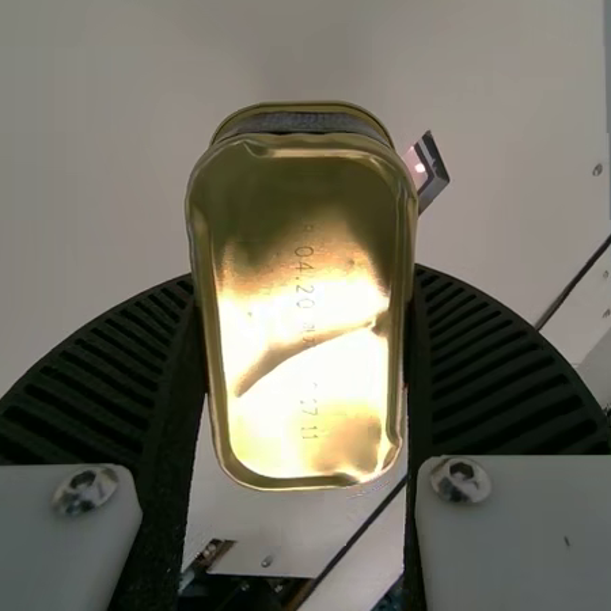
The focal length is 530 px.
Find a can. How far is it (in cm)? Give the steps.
Location: (303, 311)
Edge pixels: (197, 299), (410, 293)
Apparent size = sqrt((410 - 197)^2 + (299 - 293)^2) = 213 px
Physical size ≈ 4.6 cm
Distance = focal length * physical size / apparent size = 530 * 4.6 / 213 = 11.4 cm
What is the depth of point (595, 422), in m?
0.08
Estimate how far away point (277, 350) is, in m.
0.12
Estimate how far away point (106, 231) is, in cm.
26.6
